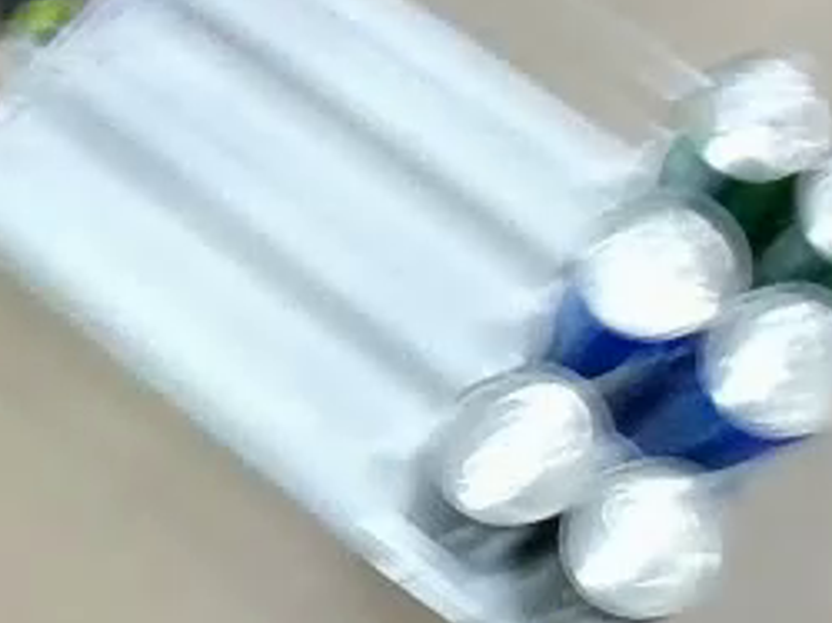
**Question:** How much jaw opening does the blue Pocari Sweat can at x=660, y=268 require?
[A] 2 cm
[B] 5 cm
**Answer:** [B]

**Question:** What's the distance from my viewpoint to the blue Pocari Sweat can at x=660, y=268?
[A] 38 cm
[B] 22 cm
[C] 13 cm
**Answer:** [A]

